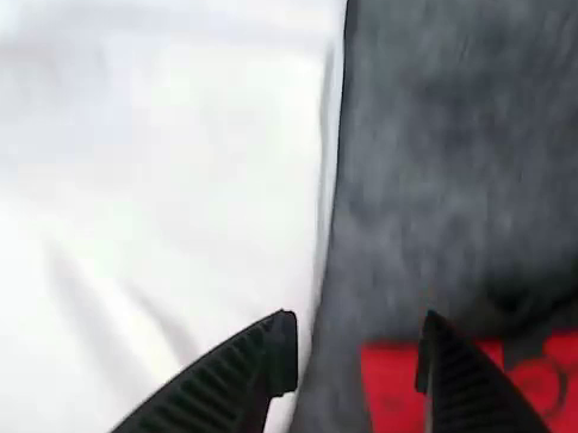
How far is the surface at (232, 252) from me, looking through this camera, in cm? 20.4 cm
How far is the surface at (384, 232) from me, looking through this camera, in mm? 198 mm
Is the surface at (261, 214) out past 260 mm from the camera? no
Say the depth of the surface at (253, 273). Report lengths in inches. 8.1 in
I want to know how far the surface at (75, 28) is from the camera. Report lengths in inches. 7.2 in
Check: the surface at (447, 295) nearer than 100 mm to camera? no
